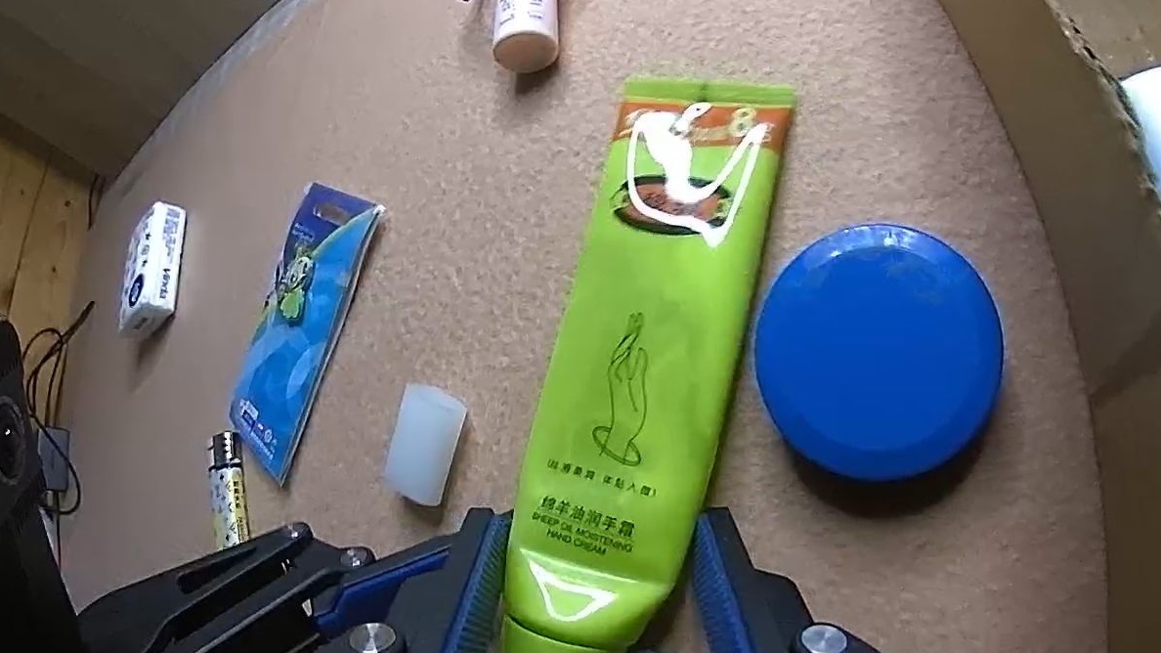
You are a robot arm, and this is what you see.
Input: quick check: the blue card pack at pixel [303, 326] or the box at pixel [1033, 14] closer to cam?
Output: The box.
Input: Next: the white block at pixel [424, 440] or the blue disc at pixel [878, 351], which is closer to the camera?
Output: The blue disc.
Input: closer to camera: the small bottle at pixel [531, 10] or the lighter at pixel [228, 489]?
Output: The small bottle.
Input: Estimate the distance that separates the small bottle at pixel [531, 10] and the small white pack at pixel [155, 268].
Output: Roughly 28.5 cm.
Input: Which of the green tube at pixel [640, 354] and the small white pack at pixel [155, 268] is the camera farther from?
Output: The small white pack.
